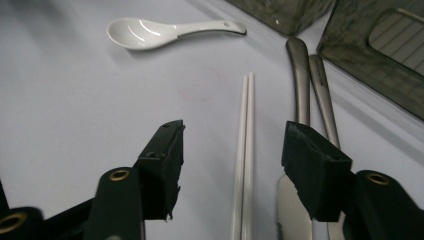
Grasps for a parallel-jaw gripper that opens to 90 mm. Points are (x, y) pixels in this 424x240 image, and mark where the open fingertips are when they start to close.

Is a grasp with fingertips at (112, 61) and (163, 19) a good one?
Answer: Yes

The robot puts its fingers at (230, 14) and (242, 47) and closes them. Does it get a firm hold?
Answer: No

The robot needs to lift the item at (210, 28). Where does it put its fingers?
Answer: [[174, 17], [175, 62]]

